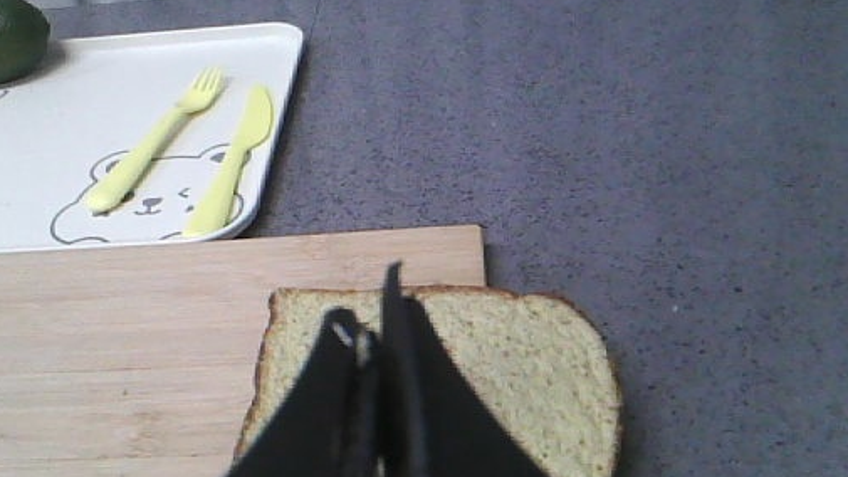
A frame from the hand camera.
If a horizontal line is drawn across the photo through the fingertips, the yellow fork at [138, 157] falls above it.
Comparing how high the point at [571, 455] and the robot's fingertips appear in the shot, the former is lower.
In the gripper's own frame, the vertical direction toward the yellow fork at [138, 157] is down.
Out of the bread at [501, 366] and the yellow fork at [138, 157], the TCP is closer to the bread.
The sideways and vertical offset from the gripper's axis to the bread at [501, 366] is 5.0 cm to the right and 12.4 cm down.
